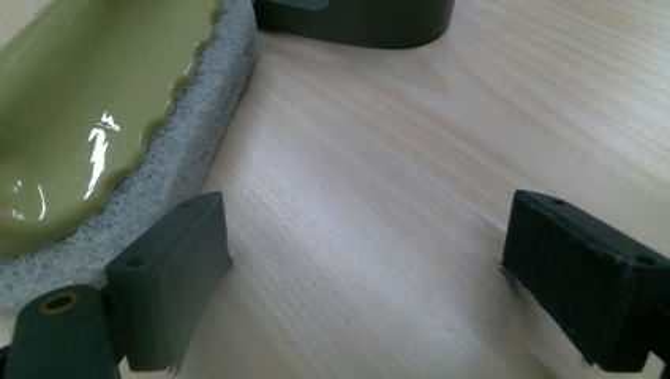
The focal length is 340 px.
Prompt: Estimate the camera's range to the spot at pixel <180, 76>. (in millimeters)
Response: about 104 millimeters

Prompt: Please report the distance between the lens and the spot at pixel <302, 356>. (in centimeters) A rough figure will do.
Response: about 9 centimeters

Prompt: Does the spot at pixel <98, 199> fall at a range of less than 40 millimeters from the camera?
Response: no

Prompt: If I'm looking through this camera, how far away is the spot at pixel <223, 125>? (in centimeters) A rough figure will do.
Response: about 12 centimeters

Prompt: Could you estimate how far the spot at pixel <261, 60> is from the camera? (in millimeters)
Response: about 143 millimeters

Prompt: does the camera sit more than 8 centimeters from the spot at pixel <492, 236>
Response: yes

